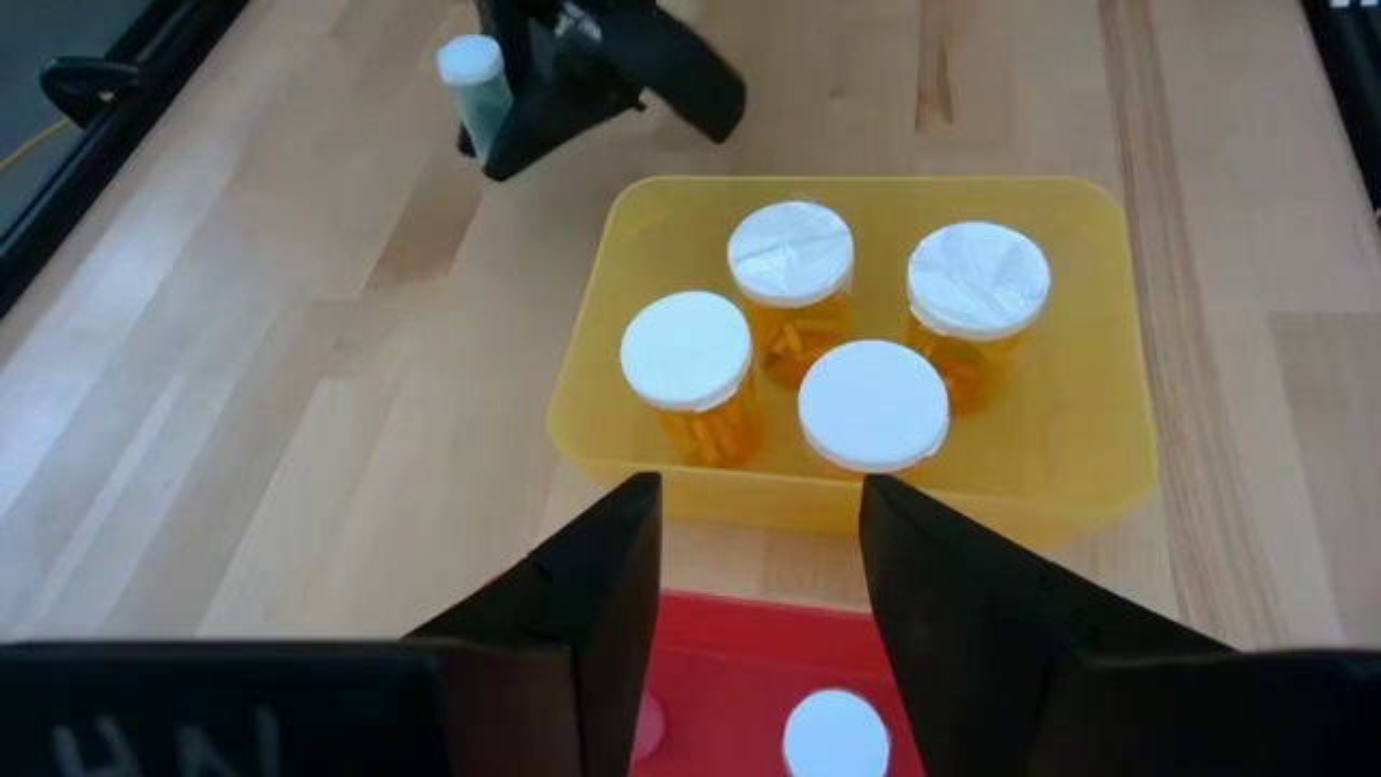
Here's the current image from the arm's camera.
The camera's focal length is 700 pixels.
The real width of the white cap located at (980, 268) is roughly 4 centimetres.
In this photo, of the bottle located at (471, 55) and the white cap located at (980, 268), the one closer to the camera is the white cap.
